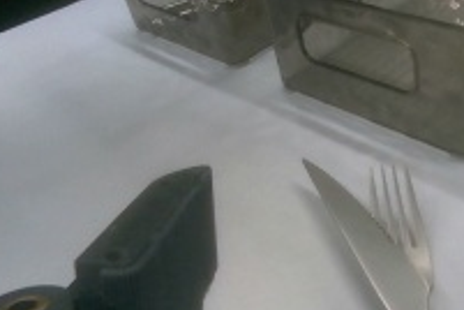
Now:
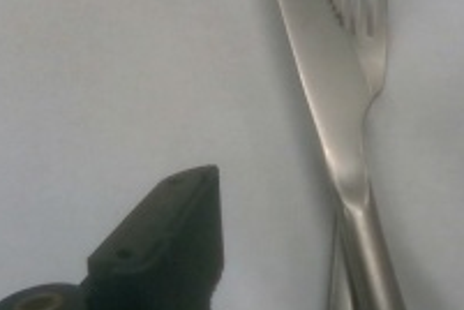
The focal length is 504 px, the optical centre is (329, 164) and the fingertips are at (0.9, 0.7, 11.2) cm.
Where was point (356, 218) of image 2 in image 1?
out of view
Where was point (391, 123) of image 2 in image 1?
[448, 308]
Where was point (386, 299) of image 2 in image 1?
out of view
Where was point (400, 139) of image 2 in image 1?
out of view
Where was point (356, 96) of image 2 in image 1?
[417, 290]
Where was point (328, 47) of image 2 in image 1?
[387, 259]
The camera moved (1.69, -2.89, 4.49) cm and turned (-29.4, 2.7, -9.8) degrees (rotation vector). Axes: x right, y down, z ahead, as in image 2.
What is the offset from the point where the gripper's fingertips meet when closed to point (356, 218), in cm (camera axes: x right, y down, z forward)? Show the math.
Match in image 1: out of view, so can't triangulate
Estimated depth: about 14.4 cm
Right of the camera = (x - centre x) * depth / focal length = (356 - 329) * 14.4 / 504 = 0.8 cm
Down from the camera = (y - centre y) * depth / focal length = (218 - 164) * 14.4 / 504 = 1.5 cm
From the fingertips = (right, down, depth) - fingertips = (0.8, 1.5, 14.4) - (0.9, 0.7, 11.2) = (-0.1, 0.8, 3.2) cm
Would the fingertips close on that exact spot? no
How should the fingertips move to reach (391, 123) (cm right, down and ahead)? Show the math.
Match in image 1: (448, 308)
Lens distortion: small
Corrected for the turn = (448, 308) rotated by (29.4, -2.7, 9.8) degrees = (417, 60)
Shift in y = 60 - 123 = -63 px
Pixels from centre = 60 - 164 = -104 px
Depth = (focal length * move down - pixels from centre * move ahead) / shift = (504 * (-2.89) - (-104) * 4.49) / (-63) = (-1456.56 - (-466.96)) / (-63) = -989.6 / (-63) = 15.7 cm
Right of the camera = (x - centre x) * depth / focal length = (391 - 329) * 15.7 / 504 = 1.9 cm
Down from the camera = (y - centre y) * depth / focal length = (123 - 164) * 15.7 / 504 = -1.3 cm
From the fingertips = (right, down, depth) - fingertips = (1.9, -1.3, 15.7) - (0.9, 0.7, 11.2) = (1.0, -2.0, 4.5) cm
Would the fingertips close on that exact spot? no
